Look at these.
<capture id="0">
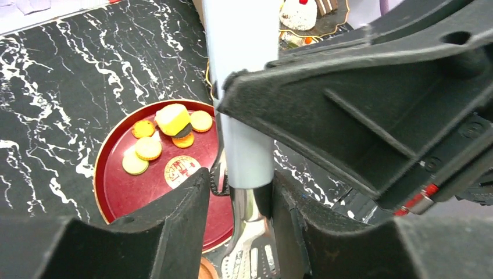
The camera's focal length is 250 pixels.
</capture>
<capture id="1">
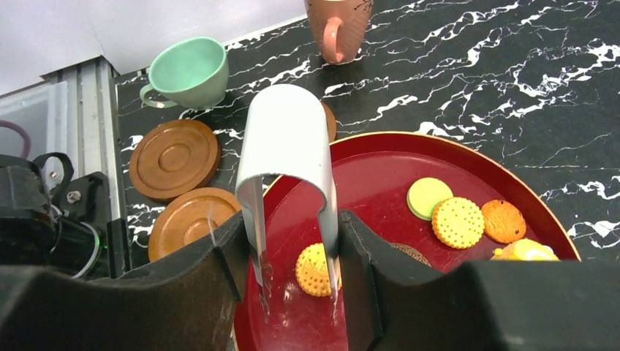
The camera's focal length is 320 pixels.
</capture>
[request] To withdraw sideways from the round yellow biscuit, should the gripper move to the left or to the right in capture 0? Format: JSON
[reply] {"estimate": "right"}
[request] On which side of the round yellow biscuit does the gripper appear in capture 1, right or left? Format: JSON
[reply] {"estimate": "left"}
